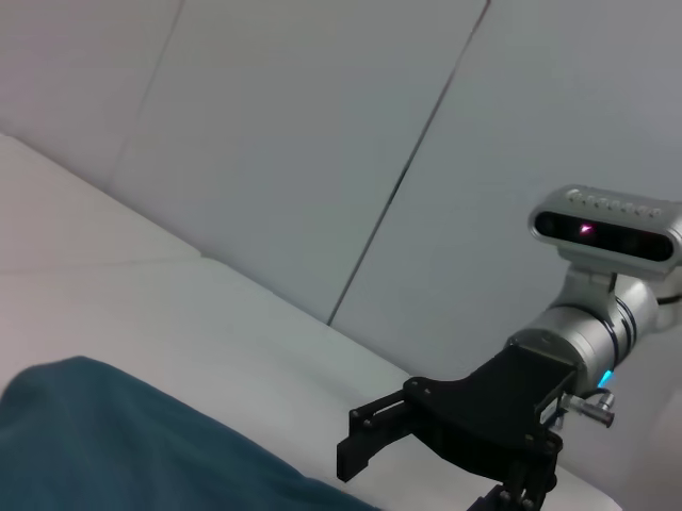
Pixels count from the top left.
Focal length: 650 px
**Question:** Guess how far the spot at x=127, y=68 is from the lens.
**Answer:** Approximately 931 millimetres.

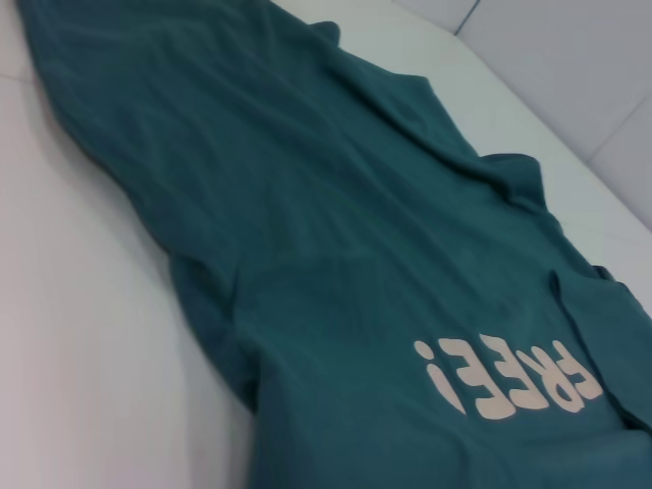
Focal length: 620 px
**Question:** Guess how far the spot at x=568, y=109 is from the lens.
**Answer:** Approximately 1035 millimetres.

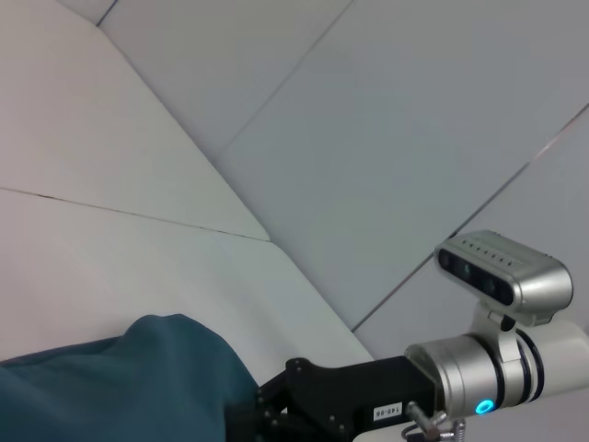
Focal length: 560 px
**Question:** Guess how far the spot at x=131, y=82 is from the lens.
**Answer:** Approximately 997 millimetres.

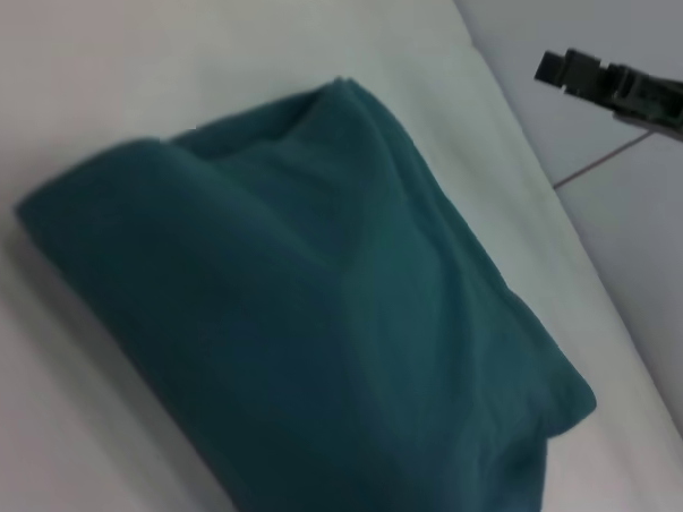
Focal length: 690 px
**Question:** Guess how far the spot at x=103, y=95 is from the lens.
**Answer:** Approximately 268 millimetres.

